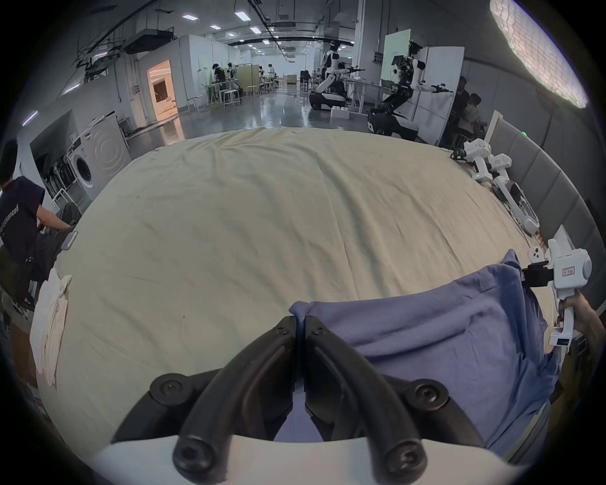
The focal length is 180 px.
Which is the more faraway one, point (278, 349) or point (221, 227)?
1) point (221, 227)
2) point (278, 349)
1
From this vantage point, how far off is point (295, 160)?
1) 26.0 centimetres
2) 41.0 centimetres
2
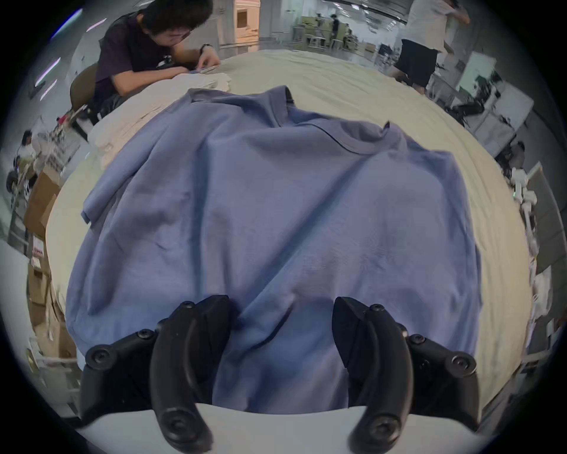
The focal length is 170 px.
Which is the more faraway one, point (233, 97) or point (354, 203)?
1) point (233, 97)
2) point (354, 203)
1
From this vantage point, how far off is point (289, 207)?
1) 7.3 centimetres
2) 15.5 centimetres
2
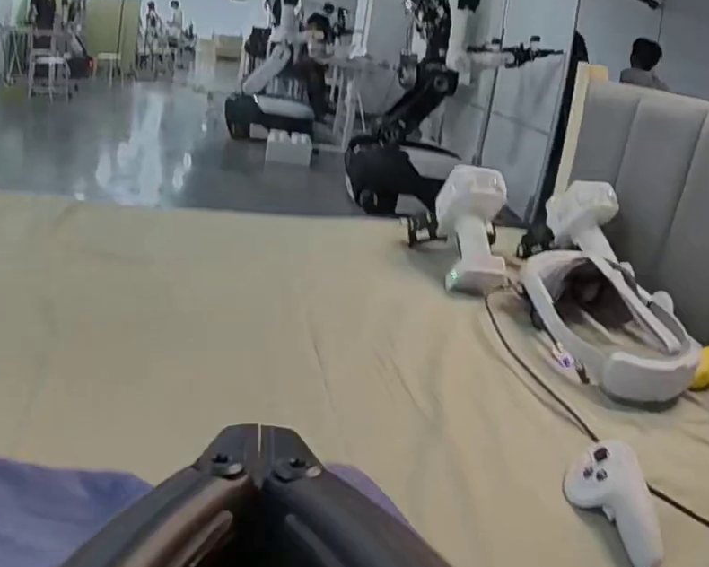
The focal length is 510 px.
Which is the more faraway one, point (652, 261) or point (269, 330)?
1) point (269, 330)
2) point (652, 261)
2
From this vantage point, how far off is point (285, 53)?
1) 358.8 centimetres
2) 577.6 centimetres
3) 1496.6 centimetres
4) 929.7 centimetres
1
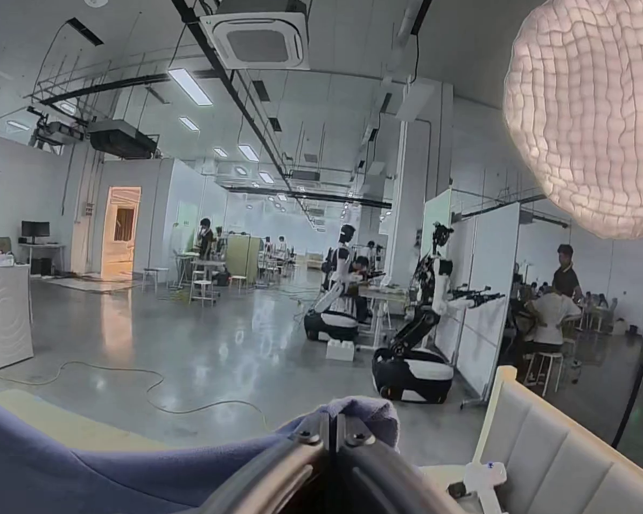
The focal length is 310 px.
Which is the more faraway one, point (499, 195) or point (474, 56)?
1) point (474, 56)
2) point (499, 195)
2
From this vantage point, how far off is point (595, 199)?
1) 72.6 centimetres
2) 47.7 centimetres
1
